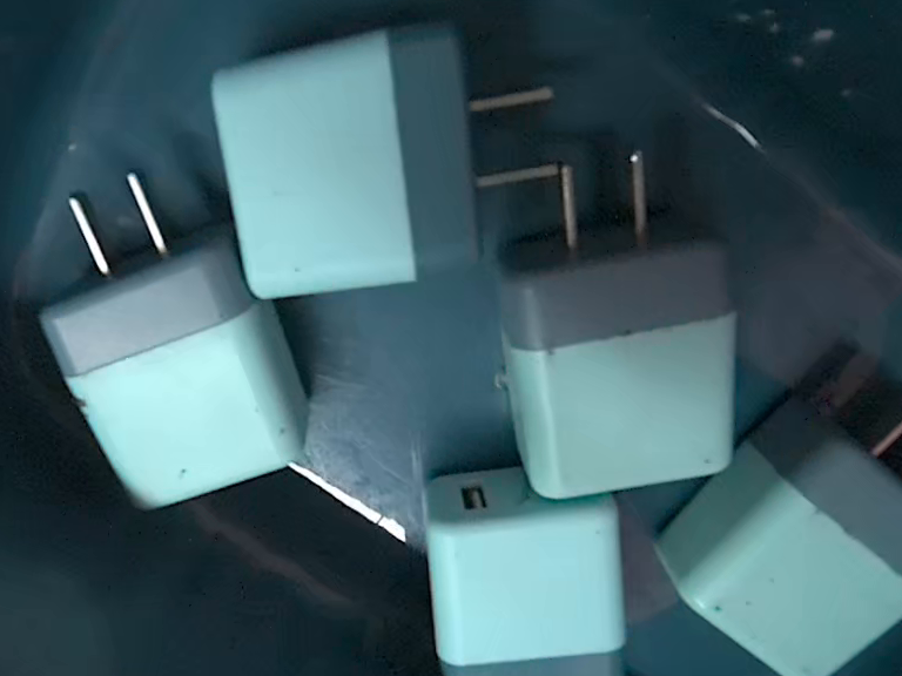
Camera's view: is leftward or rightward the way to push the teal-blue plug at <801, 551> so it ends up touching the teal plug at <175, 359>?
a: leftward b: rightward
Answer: a: leftward
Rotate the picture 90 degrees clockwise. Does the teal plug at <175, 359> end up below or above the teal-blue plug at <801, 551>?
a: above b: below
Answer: a: above
